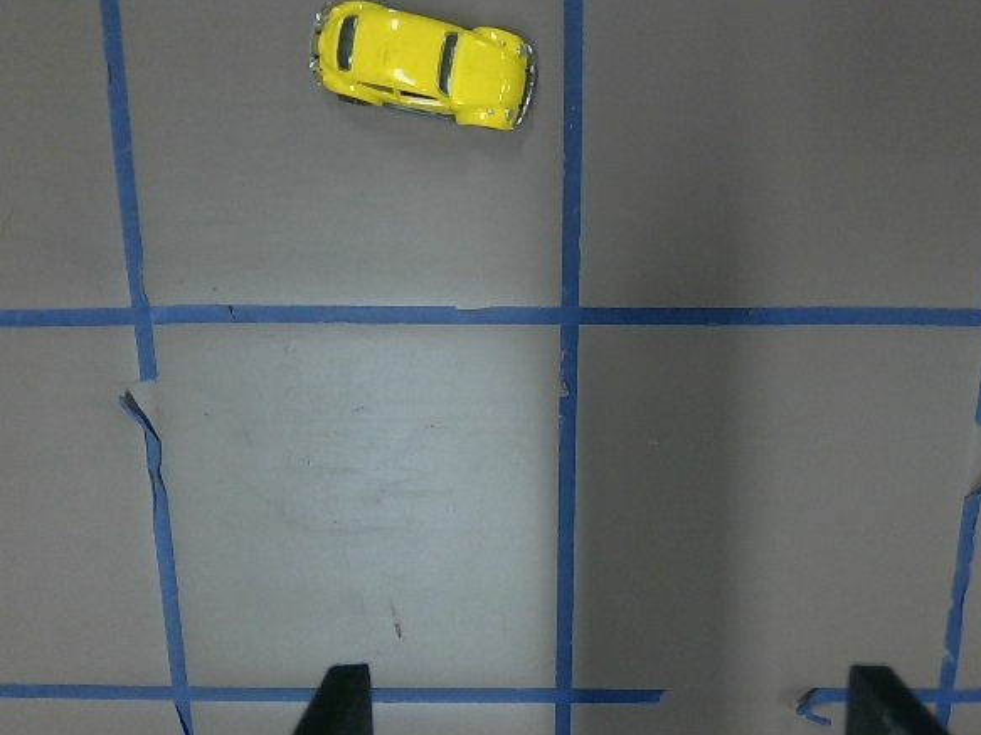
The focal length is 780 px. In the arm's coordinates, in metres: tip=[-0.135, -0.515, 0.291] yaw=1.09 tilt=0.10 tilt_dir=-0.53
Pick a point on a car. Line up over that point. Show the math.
Car: at (376, 56)
Where the gripper would land: (567, 401)
Offset right in the picture ≈ -0.096 m
Offset up in the picture ≈ 0.182 m
Picture right, in the arm's axes = (cos(yaw), sin(yaw)) = (cos(1.09), sin(1.09)) = (0.462, 0.887)
Picture up, in the arm's axes = (-sin(yaw), cos(yaw)) = (-0.887, 0.462)
Move = offset right * picture right + offset up * picture up = -0.096 * (0.462, 0.887) + 0.182 * (-0.887, 0.462) = (-0.206, -0.001) m
Goal = tip + move = (-0.135, -0.515) + (-0.206, -0.001) = (-0.341, -0.516) m
Length of the move = sqrt((-0.206)^2 + (-0.001)^2) = 0.206 m
Lined up before the move (within 0.02 m)? 0.206 >= 0.02, so no
